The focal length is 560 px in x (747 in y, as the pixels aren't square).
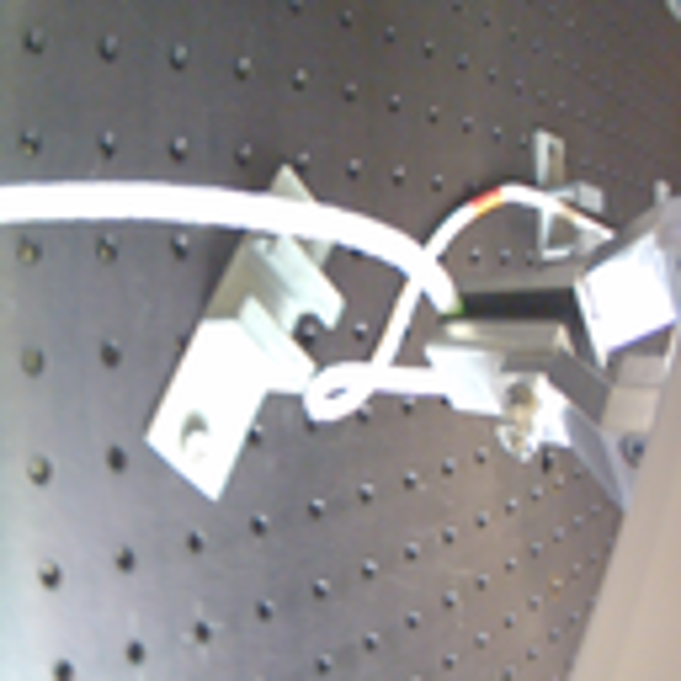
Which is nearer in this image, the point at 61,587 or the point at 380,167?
the point at 61,587

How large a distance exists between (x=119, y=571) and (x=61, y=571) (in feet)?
0.062

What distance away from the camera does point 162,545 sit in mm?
173

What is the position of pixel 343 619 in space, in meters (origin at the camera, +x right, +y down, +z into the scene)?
(0.003, 0.085, 0.216)

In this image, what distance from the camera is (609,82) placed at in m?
0.373

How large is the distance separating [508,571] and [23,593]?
0.770ft

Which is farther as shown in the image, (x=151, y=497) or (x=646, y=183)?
(x=646, y=183)

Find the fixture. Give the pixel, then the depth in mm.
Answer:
[236, 359], 183 mm

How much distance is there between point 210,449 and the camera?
177mm

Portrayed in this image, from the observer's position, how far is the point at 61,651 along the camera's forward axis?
151mm

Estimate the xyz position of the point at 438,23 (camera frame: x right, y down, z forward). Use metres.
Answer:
(0.051, -0.117, 0.257)

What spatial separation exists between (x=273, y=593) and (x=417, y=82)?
0.582 ft

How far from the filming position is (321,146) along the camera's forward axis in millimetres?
213

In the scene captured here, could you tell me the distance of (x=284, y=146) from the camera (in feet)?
0.667

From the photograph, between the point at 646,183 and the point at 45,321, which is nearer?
the point at 45,321

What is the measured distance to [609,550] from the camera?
0.355 m

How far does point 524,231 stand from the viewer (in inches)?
11.59

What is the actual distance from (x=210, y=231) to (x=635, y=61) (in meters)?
0.401

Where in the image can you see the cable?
(162, 204)
